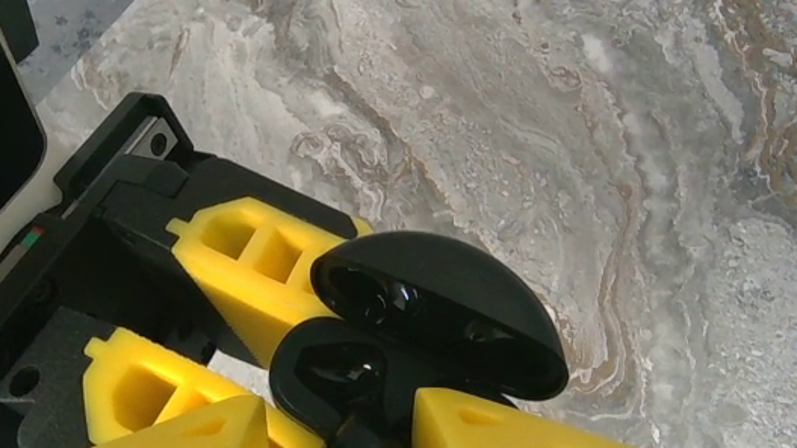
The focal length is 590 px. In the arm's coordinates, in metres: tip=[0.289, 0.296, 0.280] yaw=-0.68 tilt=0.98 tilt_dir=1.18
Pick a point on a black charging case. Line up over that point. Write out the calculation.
Black charging case: pixel (442, 312)
Where the gripper would land: (344, 418)
Offset right in the image ≈ 0.017 m
Offset up in the image ≈ 0.015 m
Image right, in the arm's axes = (cos(yaw), sin(yaw)) = (cos(-0.68), sin(-0.68)) = (0.778, -0.629)
Image up, in the arm's axes = (-sin(yaw), cos(yaw)) = (0.629, 0.778)
Move = offset right * image right + offset up * image up = 0.017 * (0.778, -0.629) + 0.015 * (0.629, 0.778) = (0.023, 0.001) m
New position = tip + move = (0.289, 0.296) + (0.023, 0.001) = (0.312, 0.297) m
Distance to move = sqrt(0.023^2 + 0.001^2) = 0.023 m
Lined up before moving (within 0.02 m)? 0.023 >= 0.02, so no
